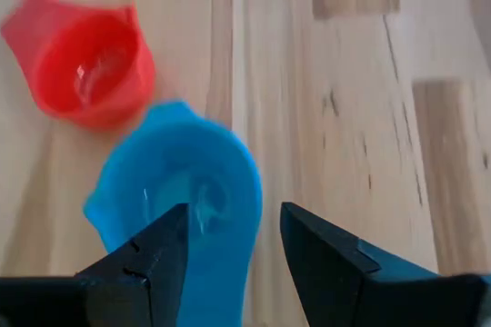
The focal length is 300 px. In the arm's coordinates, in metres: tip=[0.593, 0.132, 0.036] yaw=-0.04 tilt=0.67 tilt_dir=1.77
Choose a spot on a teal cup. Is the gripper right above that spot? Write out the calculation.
Teal cup: at (187, 194)
Going straight down, the gripper lands at: (243, 219)
Error right in the picture ≈ -0.025 m
Error up in the picture ≈ 0.012 m
Picture right, in the arm's axes = (cos(yaw), sin(yaw)) = (cos(-0.04), sin(-0.04)) = (0.999, -0.040)
Picture up, in the arm's axes = (-sin(yaw), cos(yaw)) = (0.040, 0.999)
Move = error right · picture right + error up · picture up = -0.025 · (0.999, -0.040) + 0.012 · (0.040, 0.999) = (-0.024, 0.013) m
Target = tip + move = (0.593, 0.132) + (-0.024, 0.013) = (0.569, 0.145) m
Length of the move = √((-0.024)² + 0.013²) = 0.027 m
Lined up (within 0.02 m)? 0.027 ≥ 0.02, so no
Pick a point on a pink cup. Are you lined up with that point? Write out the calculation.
Pink cup: at (82, 64)
Going straight down, the gripper lands at: (243, 219)
Error right in the picture ≈ -0.085 m
Error up in the picture ≈ 0.086 m
Picture right, in the arm's axes = (cos(yaw), sin(yaw)) = (cos(-0.04), sin(-0.04)) = (0.999, -0.040)
Picture up, in the arm's axes = (-sin(yaw), cos(yaw)) = (0.040, 0.999)
Move = error right · picture right + error up · picture up = -0.085 · (0.999, -0.040) + 0.086 · (0.040, 0.999) = (-0.081, 0.089) m
Target = tip + move = (0.593, 0.132) + (-0.081, 0.089) = (0.512, 0.221) m
Length of the move = √((-0.081)² + 0.089²) = 0.120 m
Lined up (within 0.02 m)? 0.120 ≥ 0.02, so no
